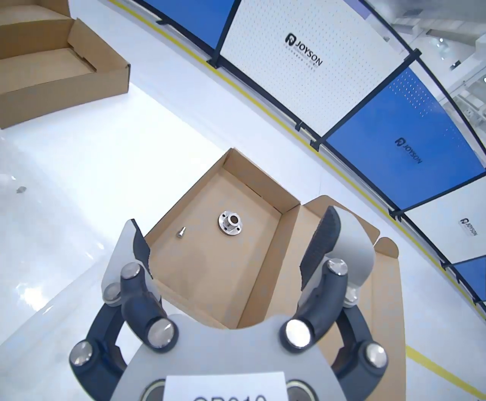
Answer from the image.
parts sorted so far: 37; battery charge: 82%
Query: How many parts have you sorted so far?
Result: 37 parts
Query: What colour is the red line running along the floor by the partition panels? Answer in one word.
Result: Yellow
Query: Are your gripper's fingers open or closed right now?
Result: Open, with fingers apart
Query: gripper aperture needed for the hub at 228,220 in cm? Just the number.
Result: 4.6
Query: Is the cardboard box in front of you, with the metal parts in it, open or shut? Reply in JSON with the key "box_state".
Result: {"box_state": "open"}
